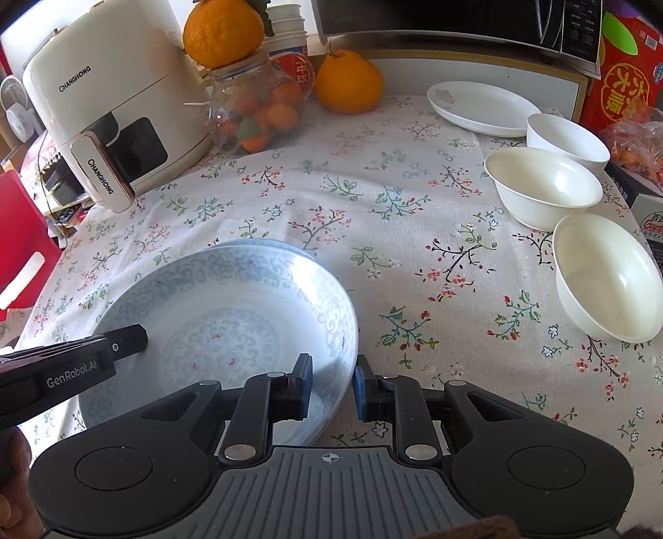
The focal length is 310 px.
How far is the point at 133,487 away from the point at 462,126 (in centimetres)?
42.7

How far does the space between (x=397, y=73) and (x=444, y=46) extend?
101 mm

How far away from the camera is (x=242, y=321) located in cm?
18.5

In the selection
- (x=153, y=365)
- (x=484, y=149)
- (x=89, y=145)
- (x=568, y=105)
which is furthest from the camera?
(x=568, y=105)

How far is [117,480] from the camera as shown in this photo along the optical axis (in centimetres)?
4.0

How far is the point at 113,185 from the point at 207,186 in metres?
0.121

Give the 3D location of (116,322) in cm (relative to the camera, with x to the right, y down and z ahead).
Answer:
(-13.9, 2.2, 16.5)

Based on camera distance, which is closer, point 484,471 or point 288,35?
point 484,471

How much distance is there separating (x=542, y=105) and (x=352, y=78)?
35.0cm

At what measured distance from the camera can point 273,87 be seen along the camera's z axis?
33.1cm

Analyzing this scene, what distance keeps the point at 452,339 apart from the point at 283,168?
0.259 meters

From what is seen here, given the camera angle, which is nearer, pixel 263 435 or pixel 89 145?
pixel 263 435

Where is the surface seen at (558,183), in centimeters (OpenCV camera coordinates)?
(22.8, -10.5, 23.6)

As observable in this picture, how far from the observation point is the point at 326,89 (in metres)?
0.365

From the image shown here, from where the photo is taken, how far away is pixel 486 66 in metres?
0.361

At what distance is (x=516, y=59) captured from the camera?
0.335 meters

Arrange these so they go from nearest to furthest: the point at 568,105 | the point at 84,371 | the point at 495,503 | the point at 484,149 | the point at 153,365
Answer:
the point at 495,503 → the point at 84,371 → the point at 153,365 → the point at 484,149 → the point at 568,105

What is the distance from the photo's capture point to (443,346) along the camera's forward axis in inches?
7.51

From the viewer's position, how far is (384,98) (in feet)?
1.378

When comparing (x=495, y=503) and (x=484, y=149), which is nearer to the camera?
(x=495, y=503)

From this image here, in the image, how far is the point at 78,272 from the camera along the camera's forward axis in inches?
12.43

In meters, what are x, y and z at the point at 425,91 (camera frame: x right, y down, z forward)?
(0.155, -0.325, 0.421)

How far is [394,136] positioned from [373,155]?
0.177 ft
